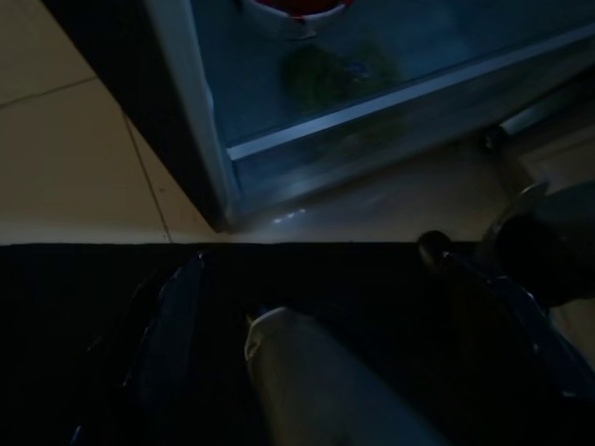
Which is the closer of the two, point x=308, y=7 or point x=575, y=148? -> Point x=308, y=7
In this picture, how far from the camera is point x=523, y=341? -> Around 2.9 inches
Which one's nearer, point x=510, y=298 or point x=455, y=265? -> Point x=510, y=298
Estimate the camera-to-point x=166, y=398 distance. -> Around 3.2 inches
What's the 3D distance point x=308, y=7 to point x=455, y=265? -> Around 13.2 inches
